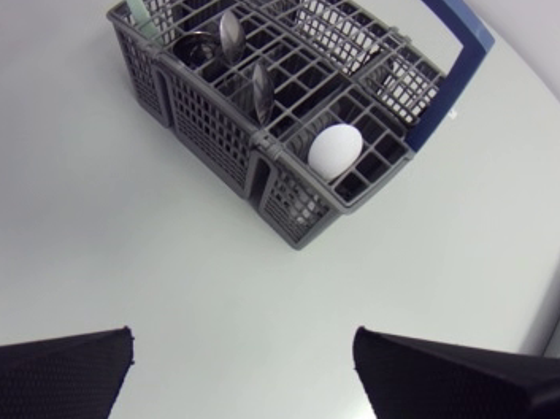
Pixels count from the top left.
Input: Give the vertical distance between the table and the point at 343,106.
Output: roughly 4.5 inches
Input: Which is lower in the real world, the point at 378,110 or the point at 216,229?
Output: the point at 216,229
